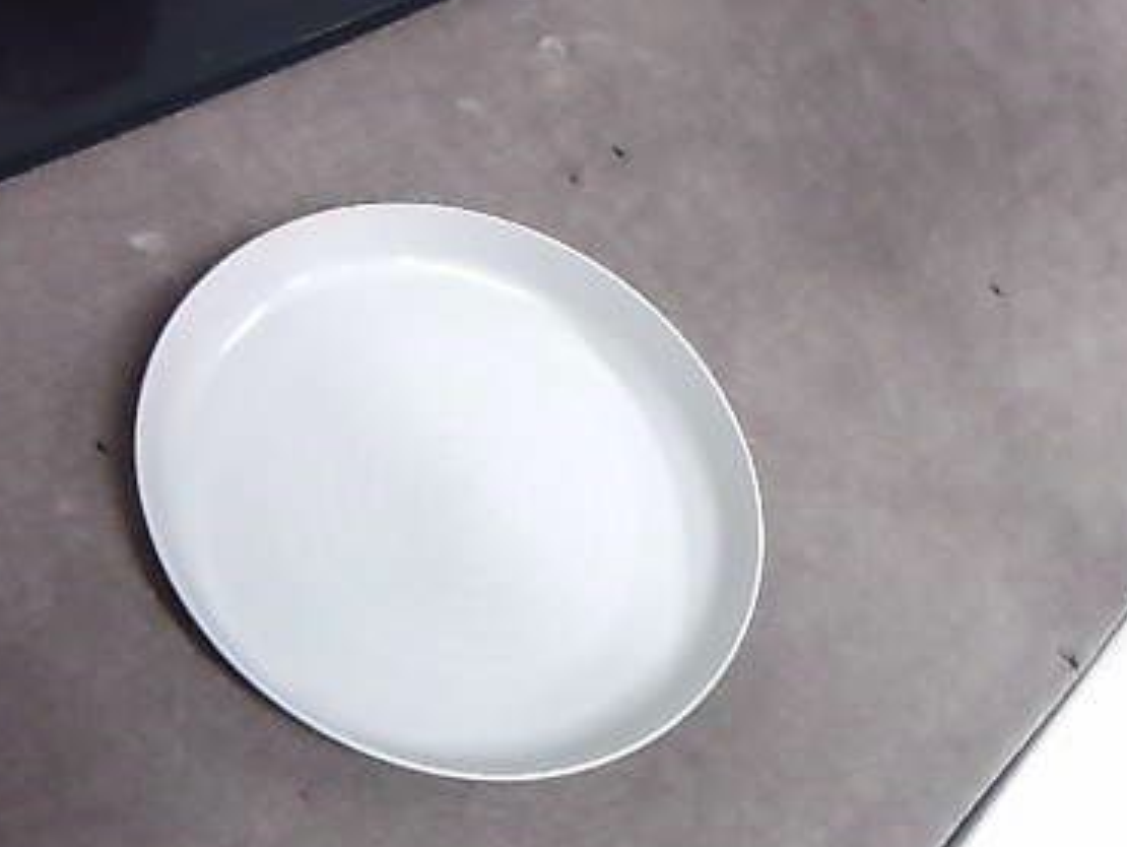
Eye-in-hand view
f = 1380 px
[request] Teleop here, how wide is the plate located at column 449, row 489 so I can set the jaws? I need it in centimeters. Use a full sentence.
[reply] From the image, the width of the plate located at column 449, row 489 is estimated at 18.9 cm.
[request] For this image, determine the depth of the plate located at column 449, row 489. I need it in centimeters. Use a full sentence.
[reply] The range from the camera to the plate located at column 449, row 489 is 42.0 cm.
